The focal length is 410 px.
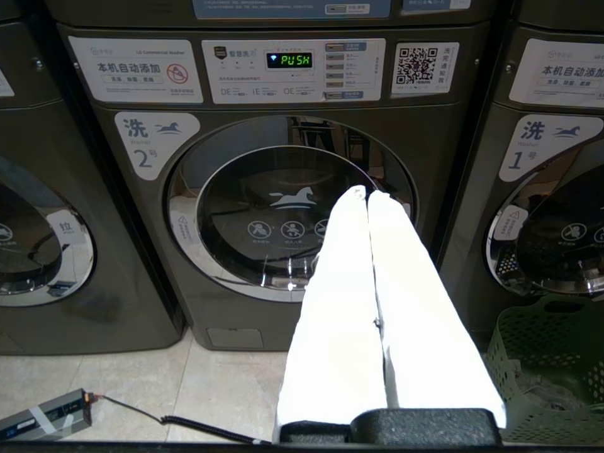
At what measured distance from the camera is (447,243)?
977 millimetres

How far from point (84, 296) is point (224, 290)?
1.209ft

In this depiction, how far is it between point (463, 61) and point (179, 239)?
0.669m

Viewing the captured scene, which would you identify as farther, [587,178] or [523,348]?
[523,348]

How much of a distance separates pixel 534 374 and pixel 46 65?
1406 mm

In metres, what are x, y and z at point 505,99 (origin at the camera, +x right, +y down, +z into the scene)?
(0.346, -0.217, 0.685)

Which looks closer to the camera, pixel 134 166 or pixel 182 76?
pixel 182 76

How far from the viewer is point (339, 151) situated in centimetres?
77.7

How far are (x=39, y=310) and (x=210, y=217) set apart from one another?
0.618 meters

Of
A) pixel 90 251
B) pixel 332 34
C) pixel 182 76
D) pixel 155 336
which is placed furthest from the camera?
pixel 155 336

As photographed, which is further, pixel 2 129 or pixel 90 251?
pixel 90 251

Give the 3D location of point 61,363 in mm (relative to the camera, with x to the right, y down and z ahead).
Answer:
(-742, 424, 1326)

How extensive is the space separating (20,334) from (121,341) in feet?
0.905

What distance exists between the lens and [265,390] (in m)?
1.231

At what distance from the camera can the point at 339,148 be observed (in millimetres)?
772

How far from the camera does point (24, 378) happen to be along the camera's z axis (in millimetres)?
1300

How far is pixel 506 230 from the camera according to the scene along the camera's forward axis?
0.880 meters

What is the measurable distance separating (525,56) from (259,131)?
448mm

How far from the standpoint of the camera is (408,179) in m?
0.825

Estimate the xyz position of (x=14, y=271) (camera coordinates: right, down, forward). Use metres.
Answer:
(-0.693, 0.109, 1.043)

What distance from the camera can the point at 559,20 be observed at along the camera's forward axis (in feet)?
1.892

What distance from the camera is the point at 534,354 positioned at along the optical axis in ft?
3.841

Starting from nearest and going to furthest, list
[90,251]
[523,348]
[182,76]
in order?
[182,76] → [90,251] → [523,348]
